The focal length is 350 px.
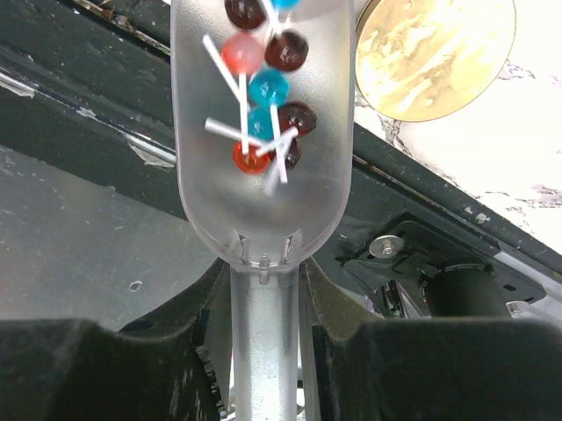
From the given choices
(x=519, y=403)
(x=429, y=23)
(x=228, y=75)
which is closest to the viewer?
(x=519, y=403)

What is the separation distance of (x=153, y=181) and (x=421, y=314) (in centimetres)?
32.0

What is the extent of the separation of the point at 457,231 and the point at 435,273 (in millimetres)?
44

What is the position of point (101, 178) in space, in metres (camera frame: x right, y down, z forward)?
(-0.143, -0.027, 0.269)

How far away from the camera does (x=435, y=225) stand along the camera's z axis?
11.67 inches

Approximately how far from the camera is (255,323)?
0.404ft

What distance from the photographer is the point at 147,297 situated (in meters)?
0.396

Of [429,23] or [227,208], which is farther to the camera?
[429,23]

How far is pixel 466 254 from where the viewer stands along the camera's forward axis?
308mm

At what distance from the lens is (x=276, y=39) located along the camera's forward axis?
0.117m

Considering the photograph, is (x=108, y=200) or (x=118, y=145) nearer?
(x=118, y=145)

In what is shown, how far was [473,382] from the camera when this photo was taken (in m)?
0.030

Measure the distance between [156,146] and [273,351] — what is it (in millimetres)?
179

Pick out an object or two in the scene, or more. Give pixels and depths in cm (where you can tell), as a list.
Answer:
- clear plastic scoop [263, 210]
- round gold lid [435, 57]: 18.6 cm

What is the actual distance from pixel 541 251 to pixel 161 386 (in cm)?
36.5

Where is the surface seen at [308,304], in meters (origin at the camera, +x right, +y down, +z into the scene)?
(0.006, 0.023, 0.087)

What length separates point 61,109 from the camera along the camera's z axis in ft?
0.742

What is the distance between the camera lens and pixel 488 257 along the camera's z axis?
321 mm
